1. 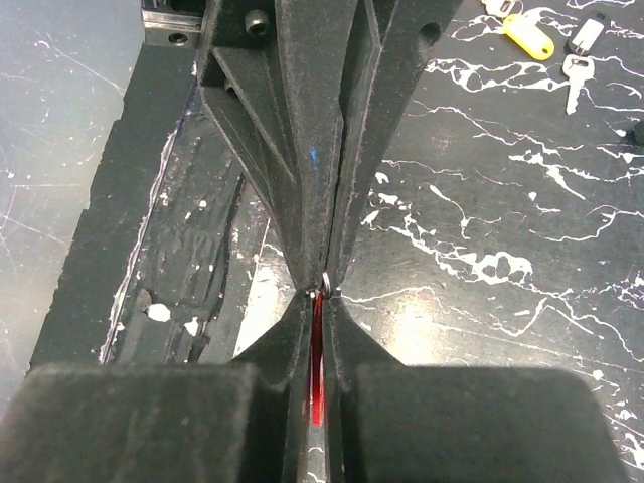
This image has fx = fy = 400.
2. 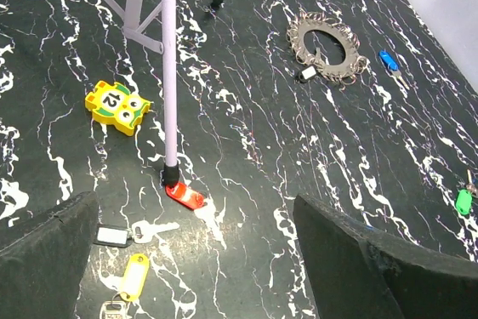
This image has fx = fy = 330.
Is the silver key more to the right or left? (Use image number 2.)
left
